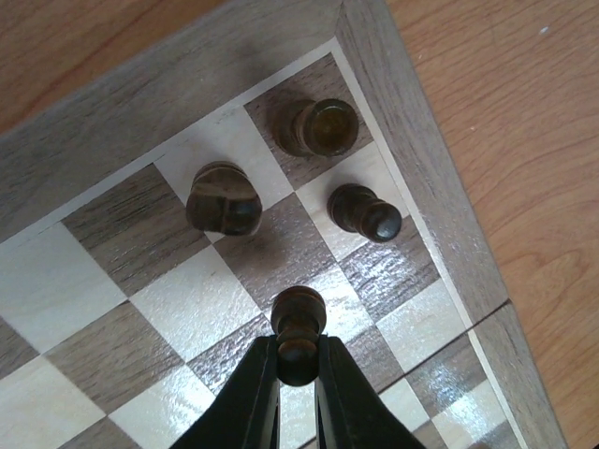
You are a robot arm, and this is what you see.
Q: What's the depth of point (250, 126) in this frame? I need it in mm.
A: 107 millimetres
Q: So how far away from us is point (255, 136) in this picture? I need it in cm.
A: 10.8 centimetres
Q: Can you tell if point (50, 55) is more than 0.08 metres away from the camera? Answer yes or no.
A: yes
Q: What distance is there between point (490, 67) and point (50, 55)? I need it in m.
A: 0.160 metres
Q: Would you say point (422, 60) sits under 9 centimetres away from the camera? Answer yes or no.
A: no
